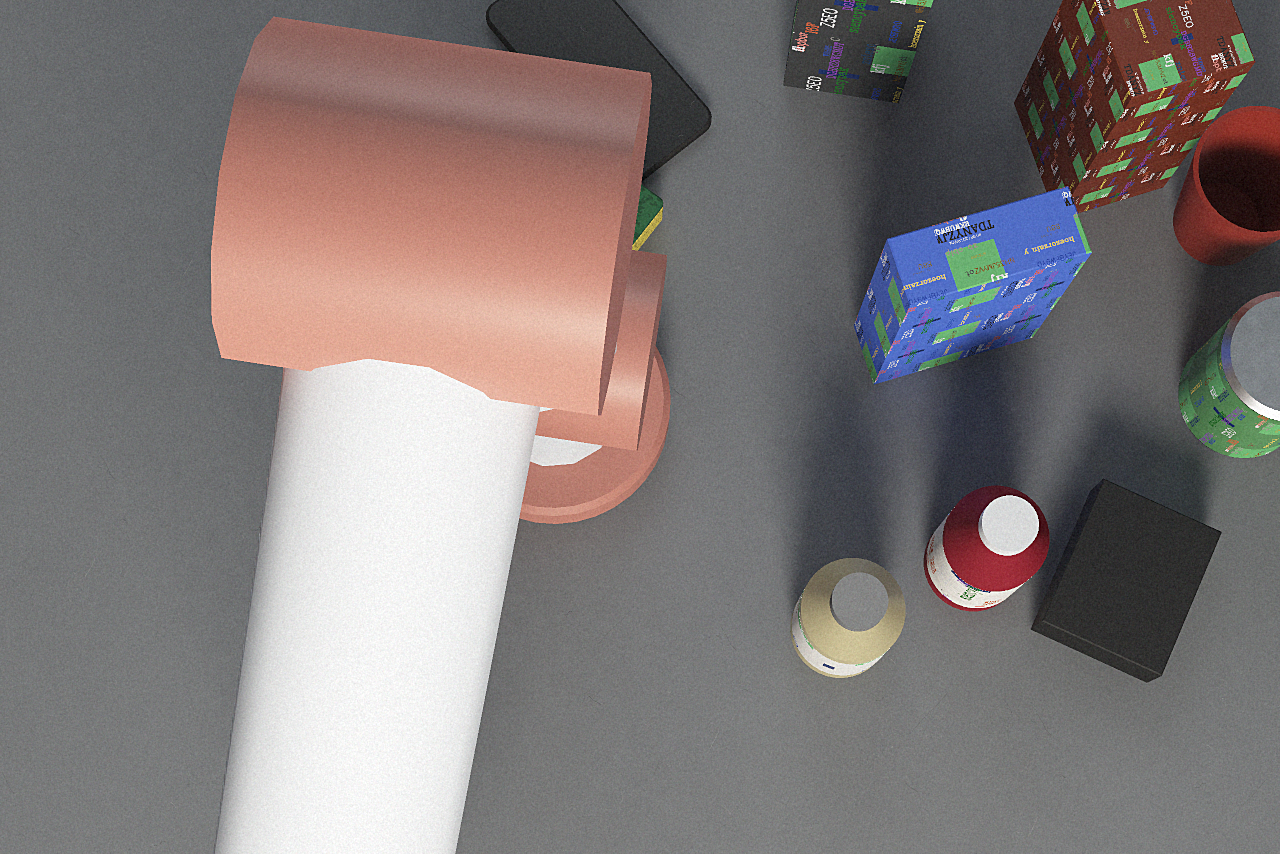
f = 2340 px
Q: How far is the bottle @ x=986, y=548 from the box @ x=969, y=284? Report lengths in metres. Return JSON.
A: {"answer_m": 0.14}
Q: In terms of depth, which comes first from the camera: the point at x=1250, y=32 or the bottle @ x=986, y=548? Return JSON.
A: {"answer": "bottle @ x=986, y=548"}
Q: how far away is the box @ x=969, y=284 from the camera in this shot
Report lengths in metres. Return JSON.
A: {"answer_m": 1.21}
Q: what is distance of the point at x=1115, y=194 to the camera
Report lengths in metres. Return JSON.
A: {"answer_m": 1.39}
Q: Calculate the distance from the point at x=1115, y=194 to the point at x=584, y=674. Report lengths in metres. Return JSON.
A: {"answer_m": 0.42}
